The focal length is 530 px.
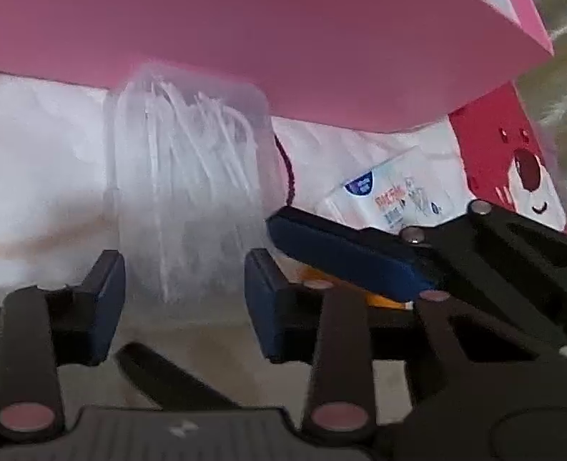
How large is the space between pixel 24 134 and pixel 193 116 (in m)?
0.058

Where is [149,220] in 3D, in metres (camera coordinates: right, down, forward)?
(-0.042, -0.003, 0.165)

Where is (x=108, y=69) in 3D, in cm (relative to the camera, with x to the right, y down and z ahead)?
(-6.0, -5.5, 17.0)

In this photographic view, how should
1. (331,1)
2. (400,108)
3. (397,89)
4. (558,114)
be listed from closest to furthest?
(331,1)
(397,89)
(400,108)
(558,114)

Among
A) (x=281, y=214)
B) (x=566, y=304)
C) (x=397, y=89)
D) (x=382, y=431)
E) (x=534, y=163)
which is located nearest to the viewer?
(x=382, y=431)

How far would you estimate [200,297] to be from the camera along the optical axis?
6.53 inches

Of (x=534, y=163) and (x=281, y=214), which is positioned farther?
(x=534, y=163)

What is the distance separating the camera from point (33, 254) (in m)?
0.149

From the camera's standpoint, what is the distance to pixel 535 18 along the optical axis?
0.246m

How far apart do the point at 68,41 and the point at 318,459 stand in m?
0.141

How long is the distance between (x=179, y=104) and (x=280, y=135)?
0.243ft

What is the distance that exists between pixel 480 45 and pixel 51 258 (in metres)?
0.187

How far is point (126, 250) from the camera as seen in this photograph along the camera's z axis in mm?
166

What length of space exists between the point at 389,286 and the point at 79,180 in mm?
105

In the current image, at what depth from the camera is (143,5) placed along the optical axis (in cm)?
13.9

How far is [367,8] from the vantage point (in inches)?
6.51

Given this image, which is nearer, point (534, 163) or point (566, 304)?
point (566, 304)

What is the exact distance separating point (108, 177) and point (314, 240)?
2.88 inches

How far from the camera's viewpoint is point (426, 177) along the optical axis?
0.920 feet

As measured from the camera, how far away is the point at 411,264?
15.0 centimetres

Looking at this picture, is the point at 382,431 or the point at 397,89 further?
the point at 397,89

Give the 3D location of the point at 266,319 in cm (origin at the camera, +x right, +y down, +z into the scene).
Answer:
(-0.3, 1.9, 11.4)

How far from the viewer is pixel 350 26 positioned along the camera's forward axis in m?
0.175
